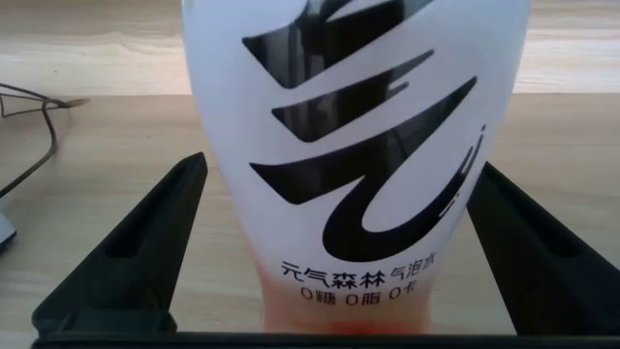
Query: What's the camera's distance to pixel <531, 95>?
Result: about 408 millimeters
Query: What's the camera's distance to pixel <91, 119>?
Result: about 452 millimeters
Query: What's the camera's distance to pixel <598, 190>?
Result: about 247 millimeters
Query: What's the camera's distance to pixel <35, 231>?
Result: about 251 millimeters
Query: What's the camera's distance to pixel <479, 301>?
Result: about 176 millimeters
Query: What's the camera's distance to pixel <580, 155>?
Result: about 289 millimeters
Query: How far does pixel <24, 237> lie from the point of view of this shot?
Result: about 245 millimeters
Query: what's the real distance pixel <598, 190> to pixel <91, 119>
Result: about 590 millimeters
